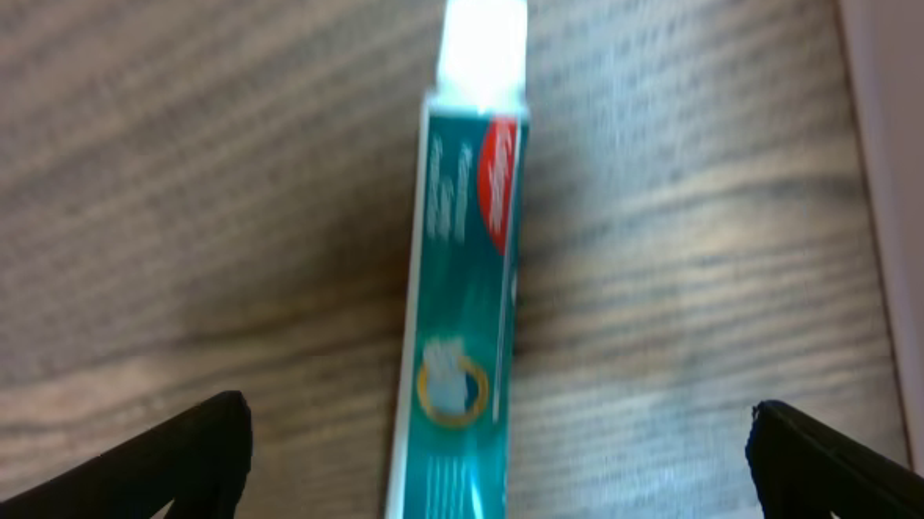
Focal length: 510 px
What's the left-right and up-down distance between where the gripper is pointing and the toothpaste tube? (Unit: m) Answer: Left by 0.010 m; down by 0.008 m.
What distance is the toothpaste tube from the camera at? (Unit: m) Answer: 0.104 m.
